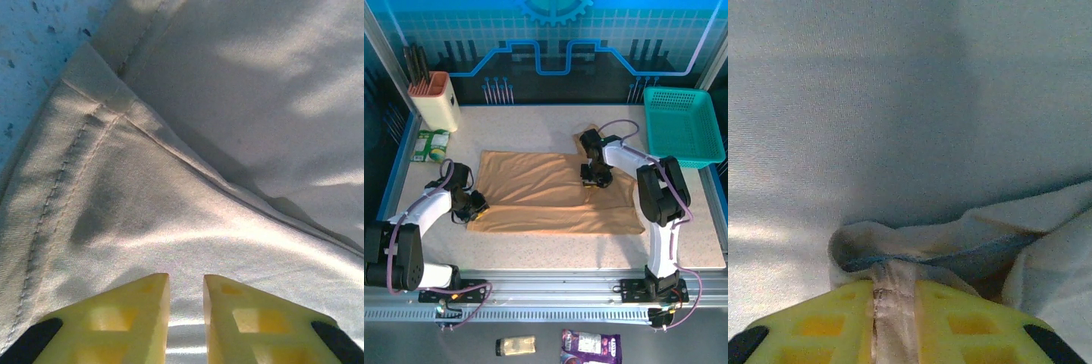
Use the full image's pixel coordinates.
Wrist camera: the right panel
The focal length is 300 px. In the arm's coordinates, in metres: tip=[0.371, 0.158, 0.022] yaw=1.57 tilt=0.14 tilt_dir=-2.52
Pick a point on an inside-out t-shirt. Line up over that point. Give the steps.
Inside-out t-shirt: pixel (1082, 261)
Going straight down, the gripper lands at: (893, 295)
Offset right in the image ~ 0.058 m
Offset up in the image ~ 0.011 m
Image right, in the arm's axes = (cos(yaw), sin(yaw)) = (cos(1.57), sin(1.57)) = (0.001, 1.000)
Image up, in the arm's axes = (-sin(yaw), cos(yaw)) = (-1.000, 0.001)
Move = offset right * image right + offset up * image up = 0.058 * (0.001, 1.000) + 0.011 * (-1.000, 0.001) = (-0.011, 0.058) m
Goal = tip + move = (0.371, 0.158) + (-0.011, 0.058) = (0.360, 0.216) m
Distance to move = sqrt((-0.011)**2 + 0.058**2) = 0.059 m
Lined up before the move (within 0.02 m)? 0.059 >= 0.02, so no
